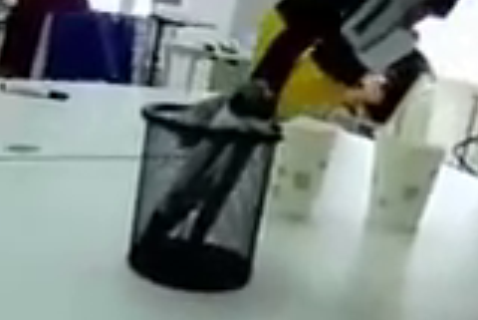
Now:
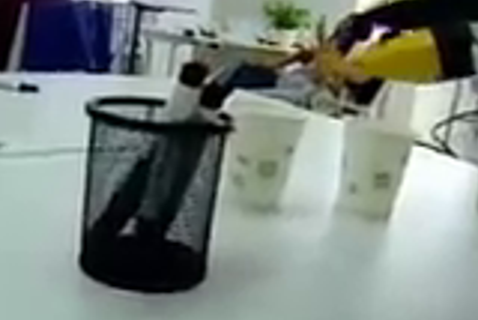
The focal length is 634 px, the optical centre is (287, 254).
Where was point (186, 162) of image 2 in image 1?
[234, 169]
